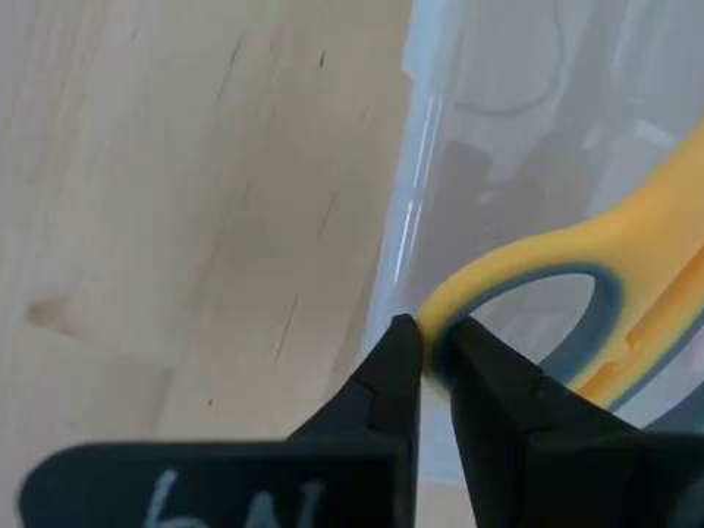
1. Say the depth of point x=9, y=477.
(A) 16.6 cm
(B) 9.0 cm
A
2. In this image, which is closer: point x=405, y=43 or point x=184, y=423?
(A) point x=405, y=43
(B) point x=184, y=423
A
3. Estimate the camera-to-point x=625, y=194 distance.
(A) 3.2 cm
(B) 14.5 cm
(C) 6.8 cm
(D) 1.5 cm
B
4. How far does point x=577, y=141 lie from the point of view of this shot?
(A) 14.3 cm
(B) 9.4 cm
A
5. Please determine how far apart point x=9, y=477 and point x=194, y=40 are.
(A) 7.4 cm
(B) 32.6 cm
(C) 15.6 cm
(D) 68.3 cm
C
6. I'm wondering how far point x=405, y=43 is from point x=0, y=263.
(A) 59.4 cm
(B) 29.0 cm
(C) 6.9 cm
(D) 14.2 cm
D
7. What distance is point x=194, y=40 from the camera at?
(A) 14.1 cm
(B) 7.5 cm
A
